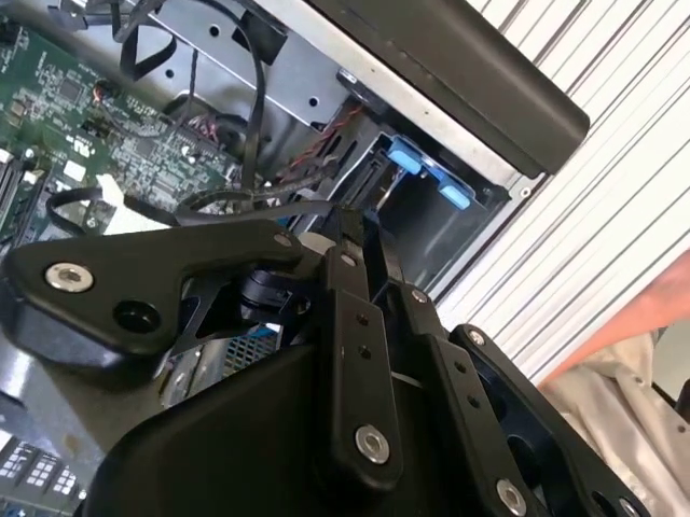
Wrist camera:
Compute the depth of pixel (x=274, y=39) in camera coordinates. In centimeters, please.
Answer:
22.1 cm.
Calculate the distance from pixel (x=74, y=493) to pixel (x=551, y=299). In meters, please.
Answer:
0.472 m.
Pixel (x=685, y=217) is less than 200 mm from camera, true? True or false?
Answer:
False.
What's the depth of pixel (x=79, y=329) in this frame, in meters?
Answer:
0.061 m.
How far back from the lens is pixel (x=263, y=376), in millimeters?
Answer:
75 mm.
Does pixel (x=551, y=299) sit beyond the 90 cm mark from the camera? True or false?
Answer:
False.
